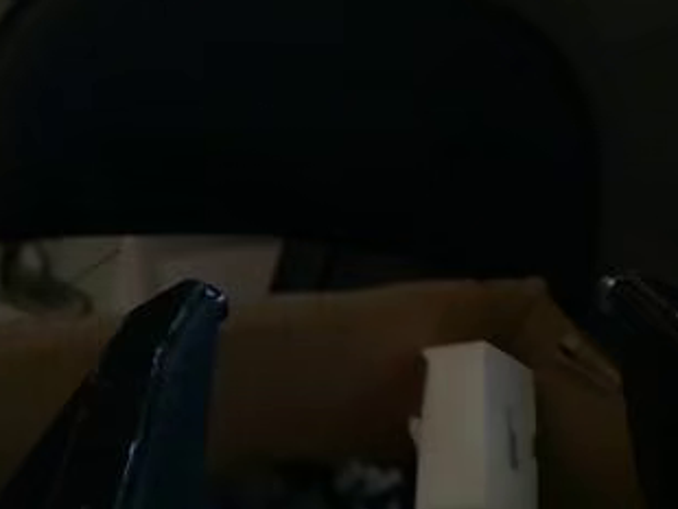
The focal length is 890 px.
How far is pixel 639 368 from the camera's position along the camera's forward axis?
3.80 inches

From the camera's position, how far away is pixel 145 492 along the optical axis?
0.076 metres

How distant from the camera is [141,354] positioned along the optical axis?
89mm

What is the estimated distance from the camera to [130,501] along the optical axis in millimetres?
74

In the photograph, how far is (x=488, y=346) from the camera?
21.85 inches

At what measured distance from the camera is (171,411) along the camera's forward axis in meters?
0.085

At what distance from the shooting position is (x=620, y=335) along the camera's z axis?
101mm

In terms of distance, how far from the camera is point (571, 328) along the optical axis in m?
0.568
